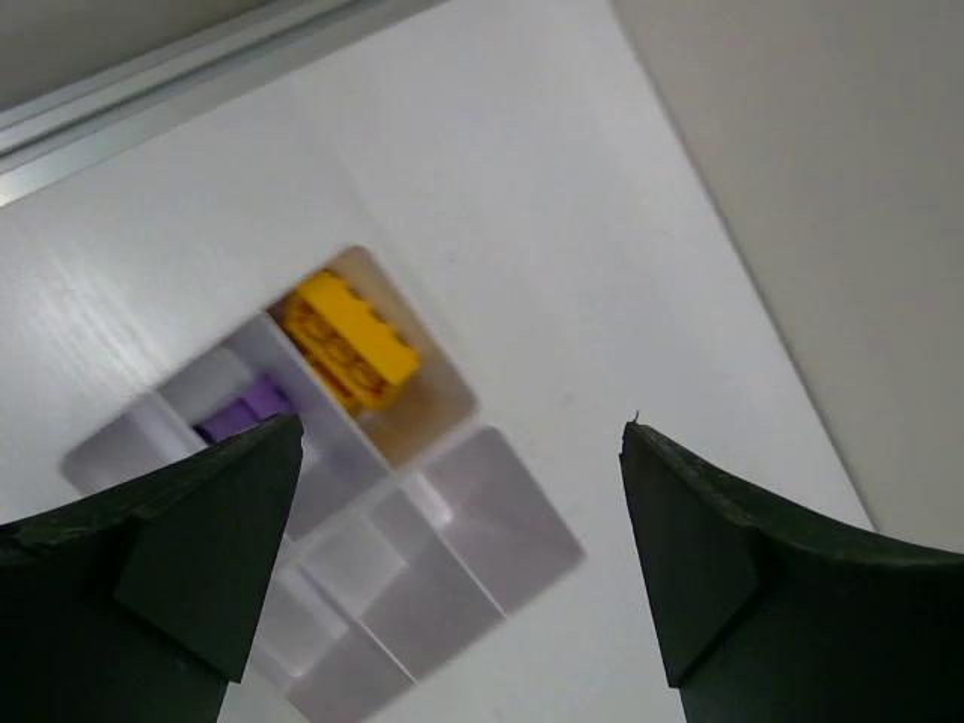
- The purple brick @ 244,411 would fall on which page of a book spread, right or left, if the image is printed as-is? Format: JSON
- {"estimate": "left"}
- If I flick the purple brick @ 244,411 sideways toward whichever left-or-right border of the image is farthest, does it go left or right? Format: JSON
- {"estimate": "right"}
